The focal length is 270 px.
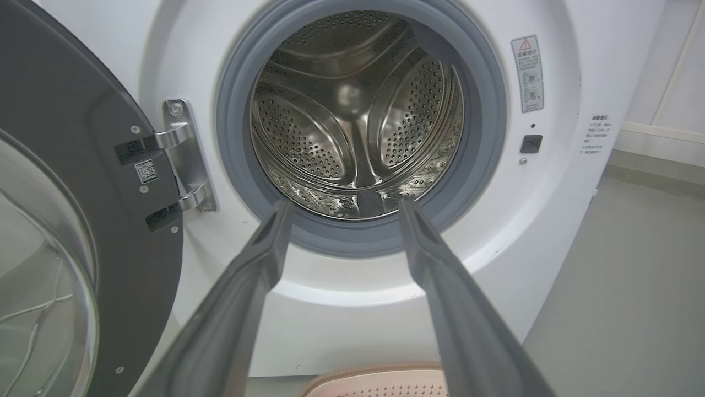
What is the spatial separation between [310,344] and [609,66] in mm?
562

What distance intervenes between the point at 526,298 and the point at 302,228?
1.243 ft

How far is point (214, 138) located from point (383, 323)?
1.241 feet

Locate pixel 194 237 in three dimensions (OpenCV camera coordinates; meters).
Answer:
(-0.208, 0.062, 0.359)

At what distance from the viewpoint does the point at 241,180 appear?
342 millimetres

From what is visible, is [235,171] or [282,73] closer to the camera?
[235,171]

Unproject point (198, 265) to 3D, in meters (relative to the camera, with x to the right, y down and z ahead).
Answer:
(-0.214, 0.104, 0.377)

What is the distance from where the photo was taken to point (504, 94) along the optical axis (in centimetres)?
30.3

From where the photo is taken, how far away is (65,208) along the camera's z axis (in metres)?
0.211

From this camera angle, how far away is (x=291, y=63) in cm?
64.5

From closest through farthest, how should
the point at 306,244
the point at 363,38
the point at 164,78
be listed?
1. the point at 164,78
2. the point at 306,244
3. the point at 363,38

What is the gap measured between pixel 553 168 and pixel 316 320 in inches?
15.95

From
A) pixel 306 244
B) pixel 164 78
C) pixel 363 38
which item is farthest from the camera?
pixel 363 38

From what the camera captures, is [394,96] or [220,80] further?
[394,96]

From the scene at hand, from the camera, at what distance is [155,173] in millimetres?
268

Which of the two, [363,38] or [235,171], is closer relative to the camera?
[235,171]

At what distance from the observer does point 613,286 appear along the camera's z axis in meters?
0.702

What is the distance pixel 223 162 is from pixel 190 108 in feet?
0.227

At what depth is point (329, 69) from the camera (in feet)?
2.152

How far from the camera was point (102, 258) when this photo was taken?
0.784 ft

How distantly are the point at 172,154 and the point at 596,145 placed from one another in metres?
0.503

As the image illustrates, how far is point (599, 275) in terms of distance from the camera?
2.434 feet

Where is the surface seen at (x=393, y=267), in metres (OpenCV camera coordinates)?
(0.065, 0.118, 0.419)
